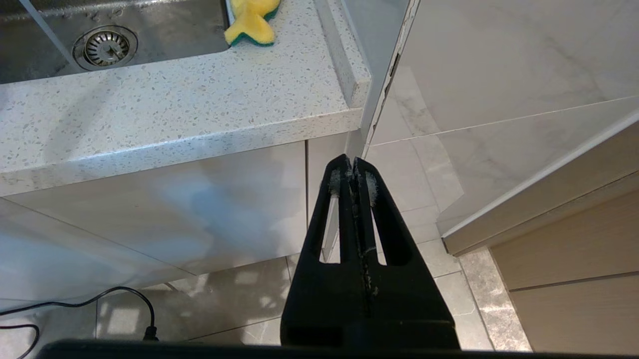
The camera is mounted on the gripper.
Question: Compare pixel <173, 88> with pixel <534, 312>: which one is closer to the camera? Reply in plain English.
Answer: Closer: pixel <173, 88>

Question: I want to know how far pixel <108, 28> is from the camera. [centimetres] Reply in plain English.
Answer: 62.8 centimetres or so.

Question: Depth of pixel <542, 73> from the viewer (centimetres)? Reply in plain English.
Answer: Its depth is about 30.4 centimetres.

Question: what depth is pixel <53, 178> at
[centimetres] Reply in plain English.
Answer: 29.9 centimetres.

Question: please estimate depth for pixel <474, 47>
[centimetres] Reply in plain English.
Answer: Approximately 25.0 centimetres.

Question: Give me the range from the camera to pixel <17, 88>. [centimetres] Reply in plain English.
Answer: 31.1 centimetres from the camera.

Question: I need the actual distance from pixel <108, 28> to pixel <53, 178>, not the on-screen one. [centimetres] Reply in plain English.
Answer: I get 47.7 centimetres.

